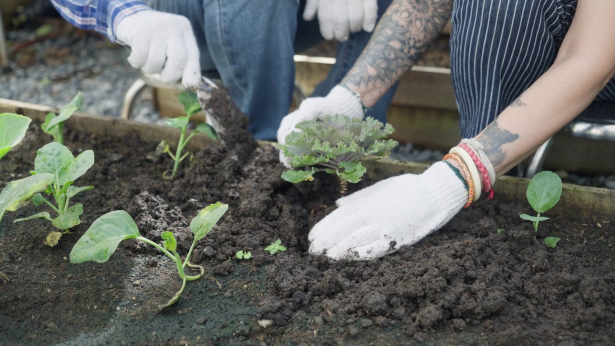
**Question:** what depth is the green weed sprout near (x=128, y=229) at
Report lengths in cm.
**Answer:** Maybe 85.6 cm.

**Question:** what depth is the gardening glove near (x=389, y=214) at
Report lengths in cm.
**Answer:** Maybe 94.6 cm.

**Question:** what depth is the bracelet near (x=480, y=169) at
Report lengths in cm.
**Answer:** Maybe 94.9 cm.

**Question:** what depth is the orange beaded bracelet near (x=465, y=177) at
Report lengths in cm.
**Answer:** Maybe 95.3 cm.

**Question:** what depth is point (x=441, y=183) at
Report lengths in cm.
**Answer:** Maybe 95.6 cm.

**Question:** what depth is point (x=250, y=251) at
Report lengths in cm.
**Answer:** Maybe 95.1 cm.

